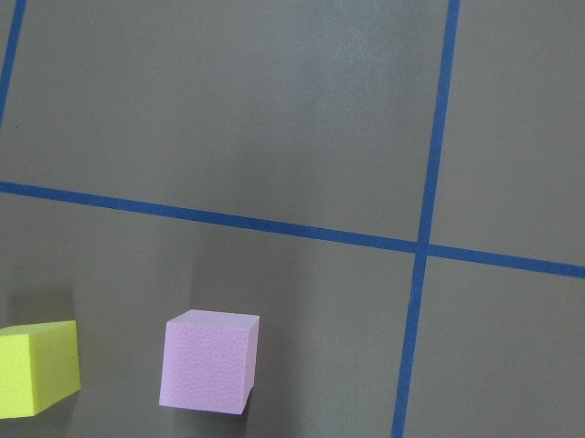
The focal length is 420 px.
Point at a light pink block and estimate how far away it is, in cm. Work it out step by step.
Pixel: (210, 346)
Endpoints: (205, 410), (213, 312)
Size in the image = sqrt((213 - 205)**2 + (410 - 312)**2) = 98 px
Physical size ~ 7.5 cm
Depth = focal length * physical size / size in the image = 420 * 7.5 / 98 = 32.1 cm
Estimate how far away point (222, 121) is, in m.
0.379
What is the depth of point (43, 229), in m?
0.382
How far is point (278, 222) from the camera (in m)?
0.372
